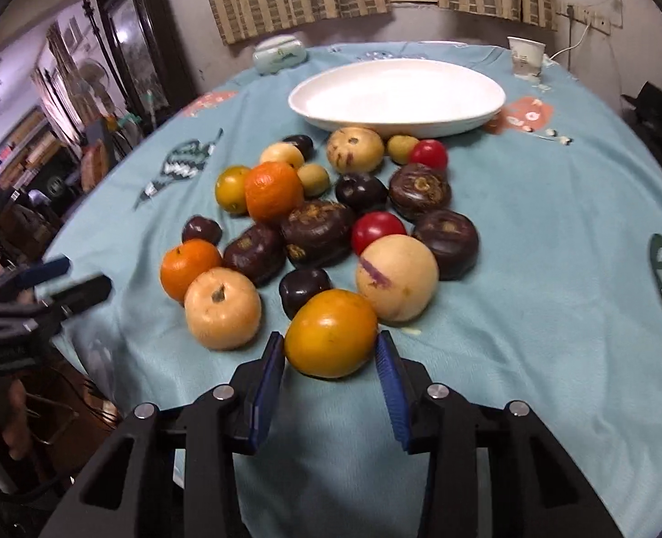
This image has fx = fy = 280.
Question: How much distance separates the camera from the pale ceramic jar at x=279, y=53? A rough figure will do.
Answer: The camera is 20 inches from the pale ceramic jar at x=279, y=53.

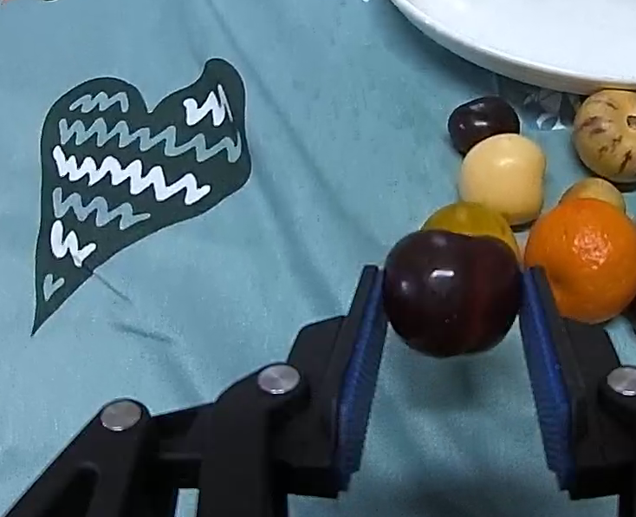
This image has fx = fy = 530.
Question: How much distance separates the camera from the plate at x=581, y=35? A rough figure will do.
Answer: The camera is 10 inches from the plate at x=581, y=35.

